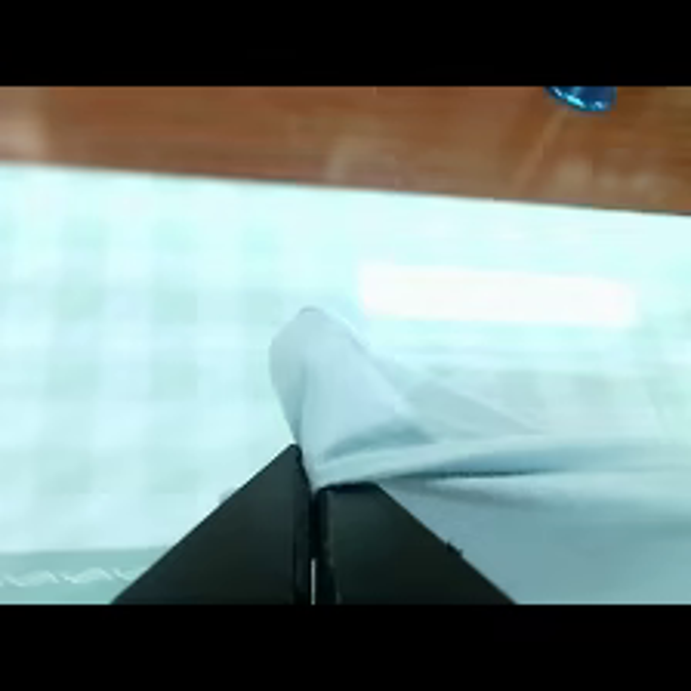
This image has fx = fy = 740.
**Question:** Looking at this photo, what's the depth of the spot at pixel (x=81, y=507)? I need it in centimeters. Tell me briefly.
**Answer:** 49.7 centimeters or so.

**Question:** Distance of the spot at pixel (x=689, y=263) relative to the spot at pixel (x=87, y=532)? I need it in centimeters. Tell me briefly.
**Answer:** It comes to 62.8 centimeters.

**Question:** Can you tell how far the spot at pixel (x=689, y=263) is from the camera? I need it in centimeters. Tell me briefly.
**Answer:** It's about 75.4 centimeters away.

**Question:** I'd like the distance from the camera to the spot at pixel (x=75, y=525). I need it in centimeters. Tell me briefly.
**Answer:** It's roughly 49.0 centimeters from the lens.

**Question:** Distance, the spot at pixel (x=26, y=507) to the spot at pixel (x=38, y=433)? I need it in centimeters. Tell me briefly.
**Answer:** Looks like 5.4 centimeters.

**Question:** What's the z-distance of the spot at pixel (x=32, y=417) from the camera? I need it in centimeters. Tell me briefly.
**Answer:** Somewhere near 52.1 centimeters.

